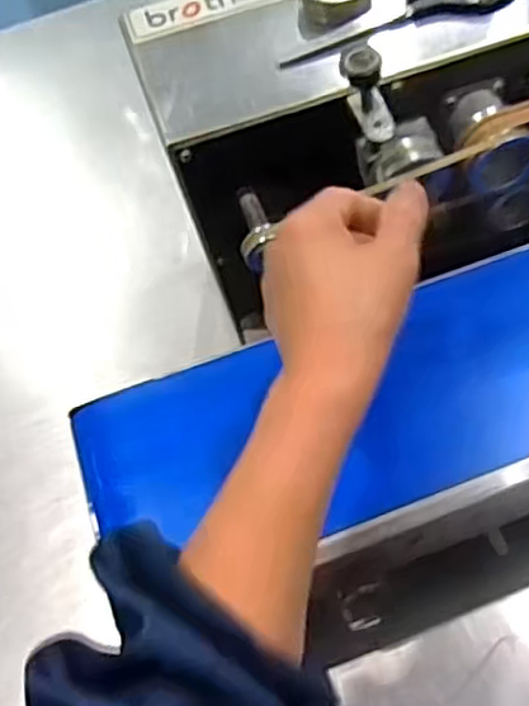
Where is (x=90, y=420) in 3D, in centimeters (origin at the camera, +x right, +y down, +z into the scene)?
(-10.9, 4.3, 51.5)

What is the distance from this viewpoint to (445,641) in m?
0.548

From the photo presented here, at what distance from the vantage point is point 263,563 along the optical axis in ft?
1.017

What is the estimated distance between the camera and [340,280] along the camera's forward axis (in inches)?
13.84

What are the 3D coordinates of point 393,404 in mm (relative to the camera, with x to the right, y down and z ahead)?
(82, 33, 492)

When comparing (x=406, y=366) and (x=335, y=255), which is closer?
(x=335, y=255)

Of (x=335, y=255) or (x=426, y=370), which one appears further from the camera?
(x=426, y=370)

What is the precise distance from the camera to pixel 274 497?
32.0 centimetres

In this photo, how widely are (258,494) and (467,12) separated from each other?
1.138 feet

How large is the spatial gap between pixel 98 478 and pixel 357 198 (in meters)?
0.239

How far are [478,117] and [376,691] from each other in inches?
15.46

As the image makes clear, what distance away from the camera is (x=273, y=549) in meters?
0.314

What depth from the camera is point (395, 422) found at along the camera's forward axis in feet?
1.614

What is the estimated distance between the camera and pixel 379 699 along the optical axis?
540 millimetres

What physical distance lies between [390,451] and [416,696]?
0.184m

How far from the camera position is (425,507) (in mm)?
483

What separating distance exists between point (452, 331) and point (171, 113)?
219 millimetres

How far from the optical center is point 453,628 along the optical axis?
1.808 feet

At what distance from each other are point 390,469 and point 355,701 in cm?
17.8

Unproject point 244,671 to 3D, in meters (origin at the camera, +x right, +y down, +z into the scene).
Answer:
(-0.006, 0.110, 0.274)
